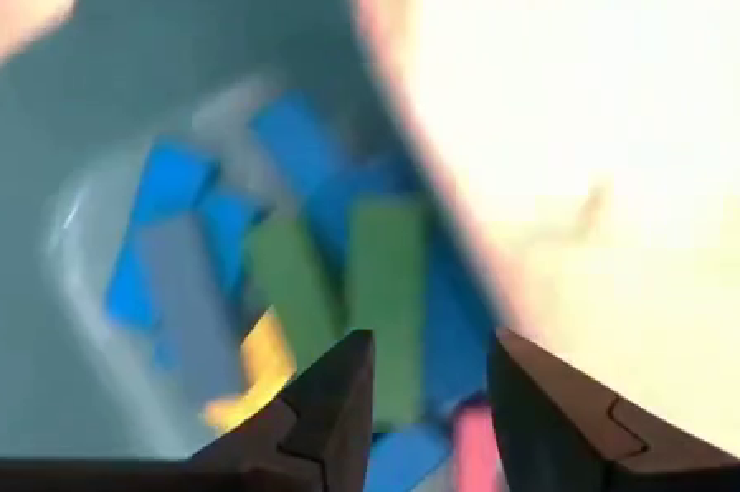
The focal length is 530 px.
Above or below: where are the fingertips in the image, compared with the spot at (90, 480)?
Above.
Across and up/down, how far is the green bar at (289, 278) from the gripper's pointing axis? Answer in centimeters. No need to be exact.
left: 5 and down: 3
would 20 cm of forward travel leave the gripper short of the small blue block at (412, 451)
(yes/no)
No.
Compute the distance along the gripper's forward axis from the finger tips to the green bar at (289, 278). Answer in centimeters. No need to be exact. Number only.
10
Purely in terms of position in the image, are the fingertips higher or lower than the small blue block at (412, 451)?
Higher.
